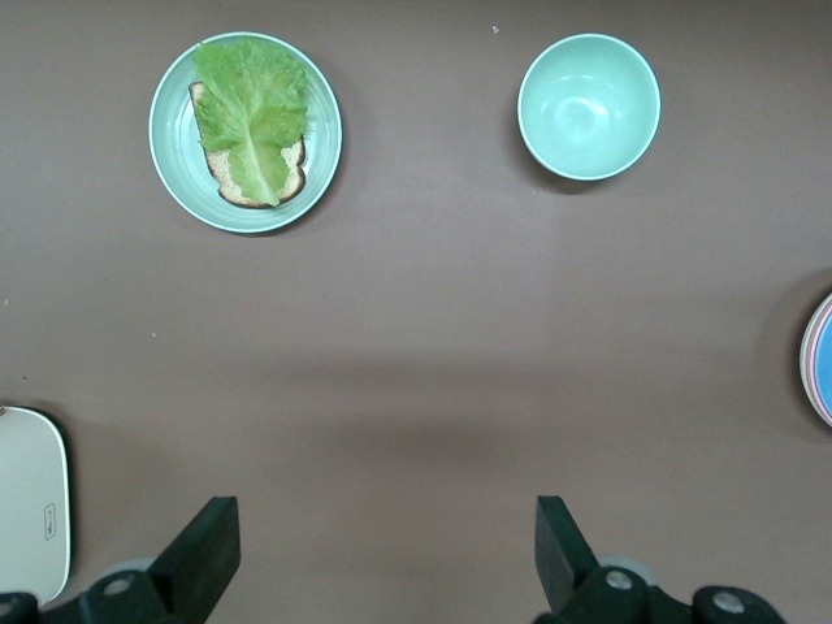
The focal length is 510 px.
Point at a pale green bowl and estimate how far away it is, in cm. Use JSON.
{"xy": [590, 100], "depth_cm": 51.3}
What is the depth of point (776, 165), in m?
0.525
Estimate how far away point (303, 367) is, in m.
0.559
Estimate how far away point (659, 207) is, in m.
0.532
